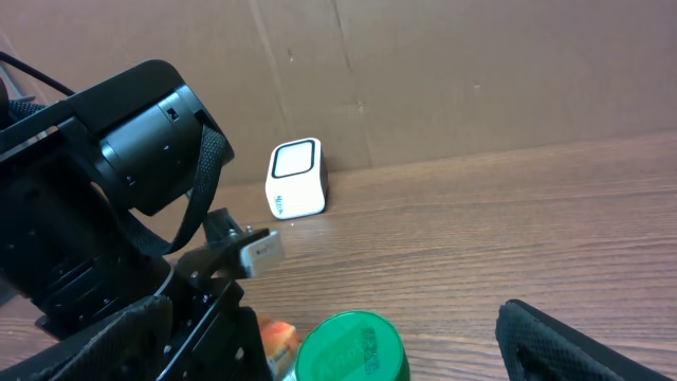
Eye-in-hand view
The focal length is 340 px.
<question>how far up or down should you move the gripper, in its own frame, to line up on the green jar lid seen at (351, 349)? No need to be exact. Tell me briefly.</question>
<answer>Go 4 in down.</answer>
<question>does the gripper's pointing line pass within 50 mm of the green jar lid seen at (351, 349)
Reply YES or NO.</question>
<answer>NO</answer>
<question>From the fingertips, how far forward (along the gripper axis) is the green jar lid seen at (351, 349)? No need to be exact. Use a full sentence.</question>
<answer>To be level with the green jar lid seen at (351, 349), the gripper must still advance 3 in.</answer>
